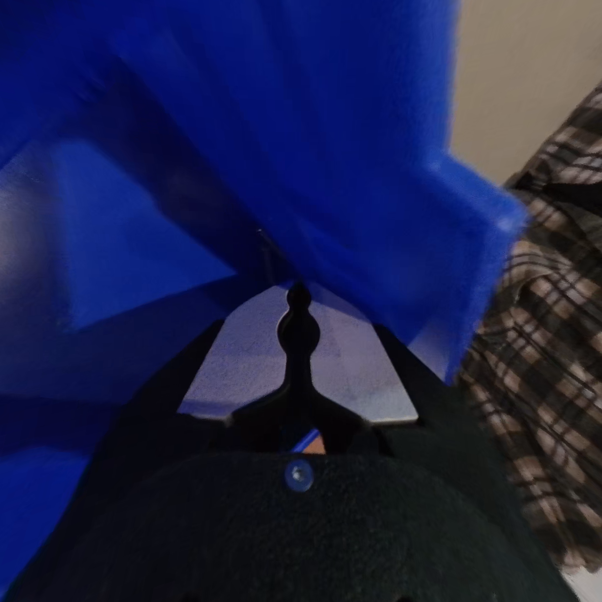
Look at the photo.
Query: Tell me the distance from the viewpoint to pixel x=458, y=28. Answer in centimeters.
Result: Roughly 12.8 centimeters.
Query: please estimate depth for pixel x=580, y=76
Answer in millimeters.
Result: Roughly 231 millimeters.
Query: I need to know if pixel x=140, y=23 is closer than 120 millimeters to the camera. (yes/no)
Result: Yes.
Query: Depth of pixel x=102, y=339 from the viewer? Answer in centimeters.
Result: Roughly 11.7 centimeters.
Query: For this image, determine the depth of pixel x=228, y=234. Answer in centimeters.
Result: Roughly 12.1 centimeters.
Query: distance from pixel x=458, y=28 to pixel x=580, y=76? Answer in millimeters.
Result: Roughly 214 millimeters.
